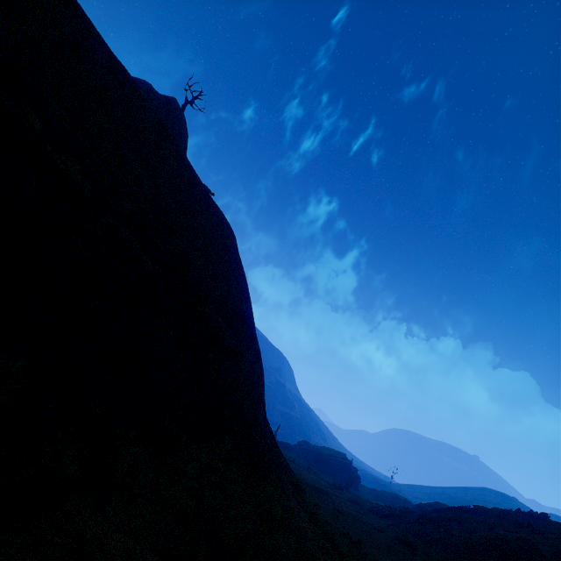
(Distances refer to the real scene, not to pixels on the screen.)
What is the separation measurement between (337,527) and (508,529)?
44.4 feet

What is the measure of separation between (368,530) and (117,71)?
85.7 feet

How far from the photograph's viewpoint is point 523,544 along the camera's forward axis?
12258 mm

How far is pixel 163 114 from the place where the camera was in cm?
2108

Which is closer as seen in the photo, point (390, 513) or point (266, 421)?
point (266, 421)

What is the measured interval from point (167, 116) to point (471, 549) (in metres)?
31.3

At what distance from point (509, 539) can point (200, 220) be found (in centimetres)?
2118

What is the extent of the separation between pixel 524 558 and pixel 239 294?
57.0 feet

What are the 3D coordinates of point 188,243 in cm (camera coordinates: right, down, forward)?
(-478, -192, 1449)

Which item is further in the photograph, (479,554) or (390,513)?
(390,513)

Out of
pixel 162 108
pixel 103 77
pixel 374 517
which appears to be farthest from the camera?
pixel 374 517

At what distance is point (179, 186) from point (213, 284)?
5587 millimetres

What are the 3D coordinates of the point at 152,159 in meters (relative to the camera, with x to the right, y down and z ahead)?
(-5.75, -5.43, 12.55)

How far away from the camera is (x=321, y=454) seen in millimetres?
57406

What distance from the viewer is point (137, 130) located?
459 inches

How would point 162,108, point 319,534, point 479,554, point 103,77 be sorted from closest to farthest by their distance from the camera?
1. point 319,534
2. point 103,77
3. point 479,554
4. point 162,108

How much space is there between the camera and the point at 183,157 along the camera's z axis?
15.3 metres

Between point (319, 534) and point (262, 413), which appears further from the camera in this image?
point (262, 413)

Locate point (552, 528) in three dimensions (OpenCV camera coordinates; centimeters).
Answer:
(1927, 1753, 1986)

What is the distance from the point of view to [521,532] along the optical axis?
17125 mm

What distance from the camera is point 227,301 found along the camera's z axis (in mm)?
15188

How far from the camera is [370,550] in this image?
12016 millimetres

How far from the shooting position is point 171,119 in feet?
71.5
